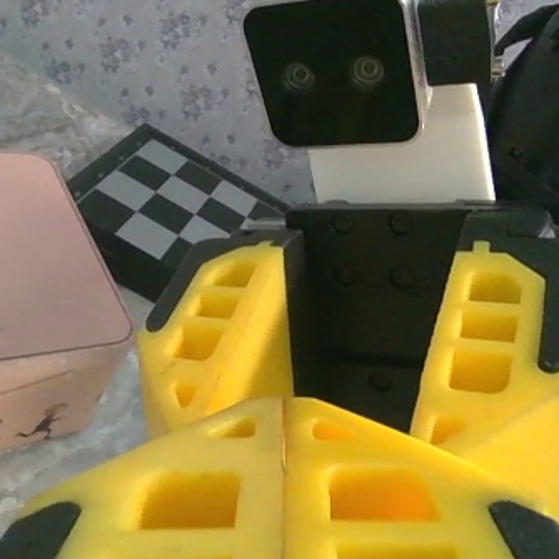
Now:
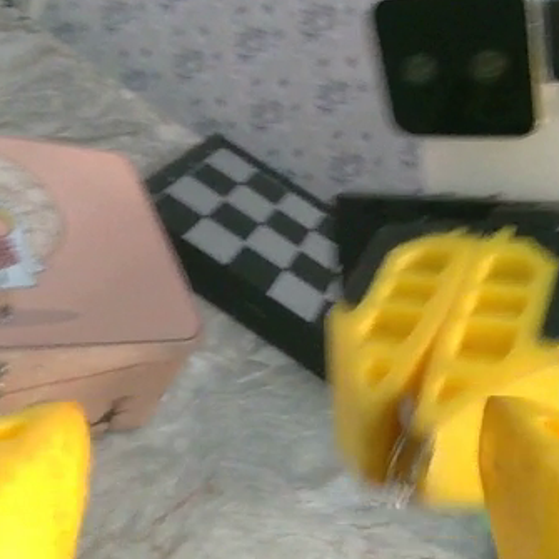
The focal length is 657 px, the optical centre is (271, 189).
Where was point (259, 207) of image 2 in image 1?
[193, 198]
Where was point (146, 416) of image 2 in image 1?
[83, 420]
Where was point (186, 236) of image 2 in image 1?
[119, 232]
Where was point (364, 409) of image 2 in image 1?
moved
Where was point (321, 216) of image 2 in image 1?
[256, 202]
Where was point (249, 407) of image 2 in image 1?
hidden
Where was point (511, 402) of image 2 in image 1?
moved
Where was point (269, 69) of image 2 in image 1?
[196, 55]
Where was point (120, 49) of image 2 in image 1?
[43, 41]
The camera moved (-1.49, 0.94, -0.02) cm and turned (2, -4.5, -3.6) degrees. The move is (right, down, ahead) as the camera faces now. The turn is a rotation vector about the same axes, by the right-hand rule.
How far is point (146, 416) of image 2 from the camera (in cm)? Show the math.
Match in image 1: (83, 420)
Lens distortion: small
Corrected for the turn = (83, 420) rotated by (-2, 4.5, 3.6) degrees = (121, 431)
Parallax in x = 121 − 146 = -25 px
Pixels from centre = 121 − 271 = -150 px
Depth = (focal length × move right − pixels from centre × move ahead) / parallax = (657 × (-1.49) − (-150) × (-0.02)) / (-25) = (-978.93 − 3) / (-25) = -981.93 / (-25) = 39.3 cm
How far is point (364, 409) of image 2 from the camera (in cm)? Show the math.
Match in image 1: it moved, so can't triangulate
Depth ≈ 12.2 cm
